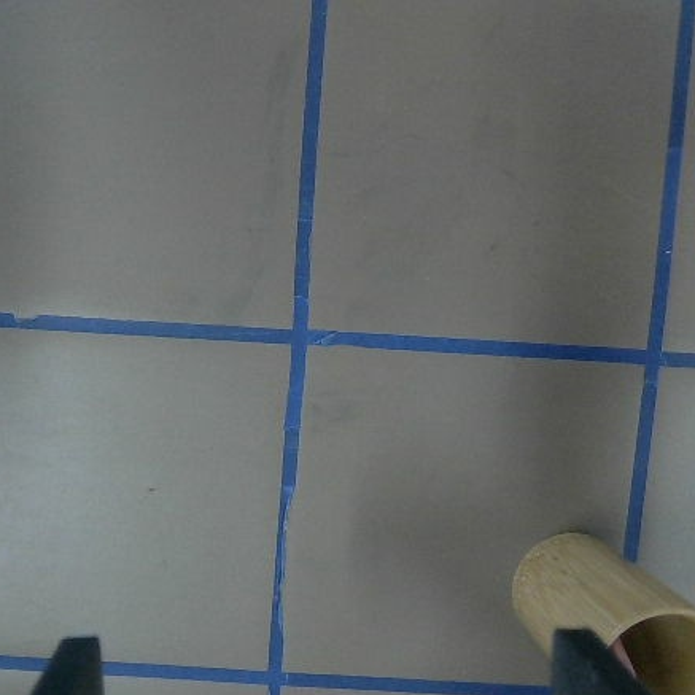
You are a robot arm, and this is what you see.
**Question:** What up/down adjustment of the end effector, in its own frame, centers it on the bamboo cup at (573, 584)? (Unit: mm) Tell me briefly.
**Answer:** Move 94 millimetres down.

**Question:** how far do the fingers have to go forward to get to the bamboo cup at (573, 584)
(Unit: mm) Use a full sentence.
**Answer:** To be level with the bamboo cup at (573, 584), the gripper must still advance 274 millimetres.

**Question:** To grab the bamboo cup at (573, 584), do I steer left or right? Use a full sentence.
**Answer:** To bring the tool in line with the bamboo cup at (573, 584), nudge it right.

